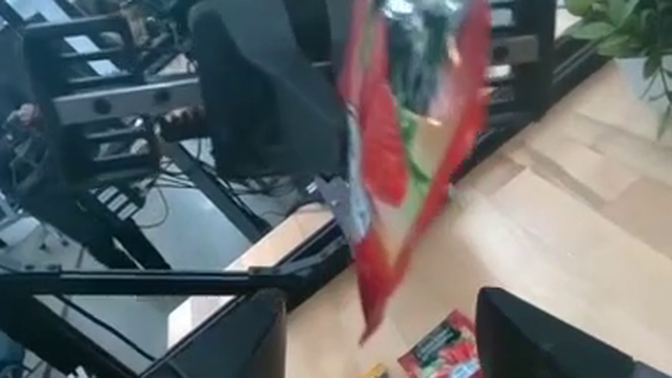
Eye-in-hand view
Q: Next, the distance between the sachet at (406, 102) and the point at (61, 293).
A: 569 millimetres
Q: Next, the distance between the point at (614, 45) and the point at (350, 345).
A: 335 millimetres
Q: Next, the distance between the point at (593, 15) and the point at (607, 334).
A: 240 millimetres
